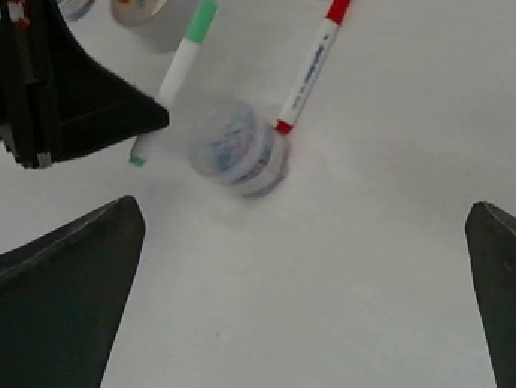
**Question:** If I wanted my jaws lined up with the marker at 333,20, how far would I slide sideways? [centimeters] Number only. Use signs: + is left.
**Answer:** -0.8

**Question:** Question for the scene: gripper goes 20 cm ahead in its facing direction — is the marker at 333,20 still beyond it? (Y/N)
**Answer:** Y

